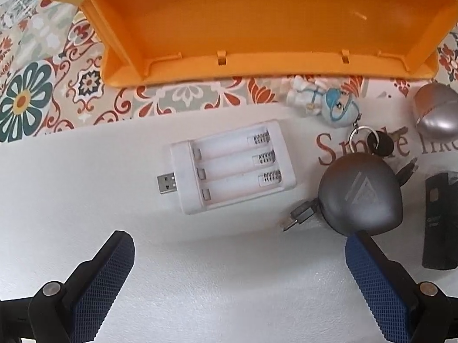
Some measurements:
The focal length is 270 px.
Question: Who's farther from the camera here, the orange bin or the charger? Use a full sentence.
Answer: When the orange bin and the charger are compared by camera distance, the farther is the charger.

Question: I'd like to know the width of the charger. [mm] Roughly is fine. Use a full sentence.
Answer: Width-wise, the charger comes in at 48 mm.

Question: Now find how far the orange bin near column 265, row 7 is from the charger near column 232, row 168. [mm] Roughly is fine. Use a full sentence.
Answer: As the crow flies, the charger to the orange bin is 105 mm.

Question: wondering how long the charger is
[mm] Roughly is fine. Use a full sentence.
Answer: The overall length of the charger works out to 90 mm.

